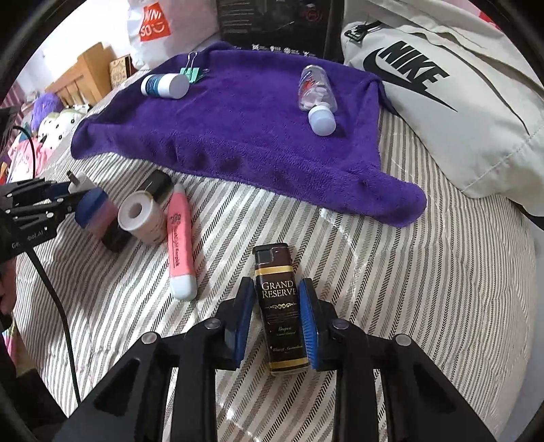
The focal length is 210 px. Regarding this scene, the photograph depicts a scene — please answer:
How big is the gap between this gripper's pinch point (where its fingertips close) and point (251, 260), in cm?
2.5

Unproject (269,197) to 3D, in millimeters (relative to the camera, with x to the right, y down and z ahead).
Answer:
(-5, -25, 153)

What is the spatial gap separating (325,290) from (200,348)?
86 millimetres

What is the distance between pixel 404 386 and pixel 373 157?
0.437 ft

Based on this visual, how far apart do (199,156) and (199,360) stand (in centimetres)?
13.3

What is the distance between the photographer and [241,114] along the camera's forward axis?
19.2cm

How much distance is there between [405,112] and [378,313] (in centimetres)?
22.3

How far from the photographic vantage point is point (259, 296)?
11.5 cm

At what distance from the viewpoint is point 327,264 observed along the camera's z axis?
13.3cm

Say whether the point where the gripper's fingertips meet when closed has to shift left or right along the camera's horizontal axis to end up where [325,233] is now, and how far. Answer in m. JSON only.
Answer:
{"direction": "right", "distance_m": 0.033}

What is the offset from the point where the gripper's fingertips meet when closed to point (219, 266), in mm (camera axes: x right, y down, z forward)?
(-38, -14, 3)

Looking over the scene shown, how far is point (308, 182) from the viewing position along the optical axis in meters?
0.12

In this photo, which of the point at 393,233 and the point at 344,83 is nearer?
the point at 393,233

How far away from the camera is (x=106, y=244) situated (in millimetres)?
127

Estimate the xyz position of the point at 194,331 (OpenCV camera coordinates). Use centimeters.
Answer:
(-3.1, 3.8, 6.9)

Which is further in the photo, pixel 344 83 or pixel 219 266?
pixel 344 83

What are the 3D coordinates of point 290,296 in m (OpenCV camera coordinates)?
(0.008, 0.036, 0.113)

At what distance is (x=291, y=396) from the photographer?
0.10m

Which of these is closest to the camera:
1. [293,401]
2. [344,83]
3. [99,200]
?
[293,401]

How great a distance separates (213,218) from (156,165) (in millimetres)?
91

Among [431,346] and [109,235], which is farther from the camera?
[109,235]

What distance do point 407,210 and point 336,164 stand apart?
68 mm

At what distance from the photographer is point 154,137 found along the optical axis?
0.14 m

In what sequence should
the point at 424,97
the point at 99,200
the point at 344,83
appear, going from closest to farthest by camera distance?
the point at 99,200, the point at 424,97, the point at 344,83

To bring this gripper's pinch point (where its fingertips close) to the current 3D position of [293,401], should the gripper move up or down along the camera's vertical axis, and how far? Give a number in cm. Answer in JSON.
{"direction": "down", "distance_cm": 6.6}

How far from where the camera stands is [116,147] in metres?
0.17

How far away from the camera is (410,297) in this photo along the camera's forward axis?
0.12 metres
